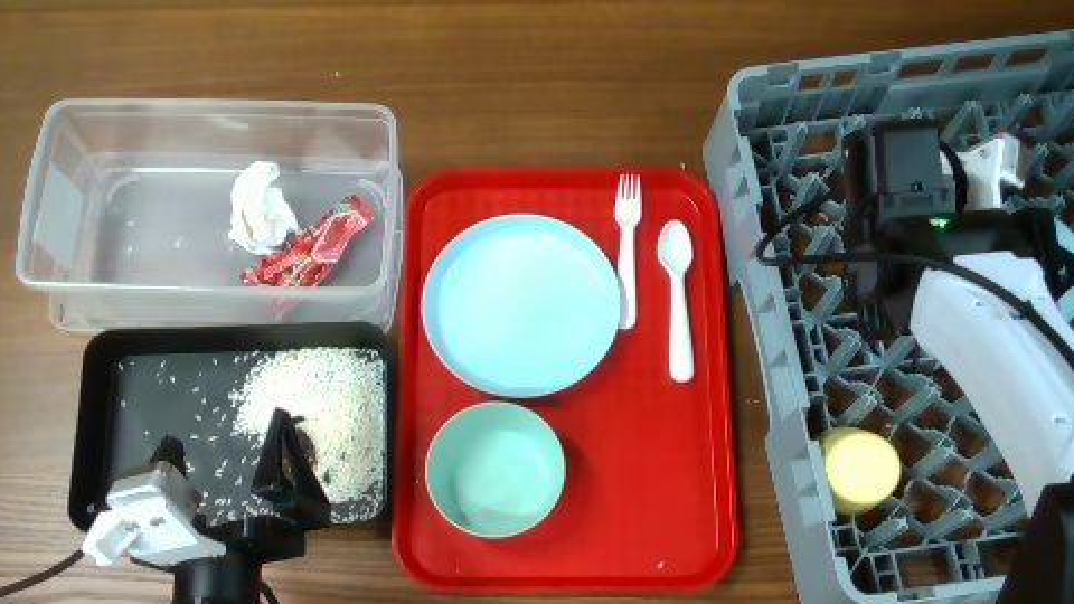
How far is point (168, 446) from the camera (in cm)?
76.0
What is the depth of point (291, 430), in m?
0.735
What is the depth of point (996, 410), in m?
0.529
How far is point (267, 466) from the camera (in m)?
0.689
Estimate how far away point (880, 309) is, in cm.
68.8
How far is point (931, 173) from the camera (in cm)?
66.1
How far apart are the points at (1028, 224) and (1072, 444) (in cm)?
28.3
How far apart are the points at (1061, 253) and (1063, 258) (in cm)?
0.4
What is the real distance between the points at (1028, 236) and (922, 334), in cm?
16.7
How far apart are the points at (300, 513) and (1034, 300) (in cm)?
47.5
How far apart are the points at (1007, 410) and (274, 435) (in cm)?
46.3
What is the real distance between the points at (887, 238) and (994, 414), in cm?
14.1
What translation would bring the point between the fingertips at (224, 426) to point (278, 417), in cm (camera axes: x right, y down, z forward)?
4.6, -0.7, -2.7
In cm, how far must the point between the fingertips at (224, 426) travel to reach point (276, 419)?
5.4
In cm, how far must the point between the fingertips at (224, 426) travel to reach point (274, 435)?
6.2
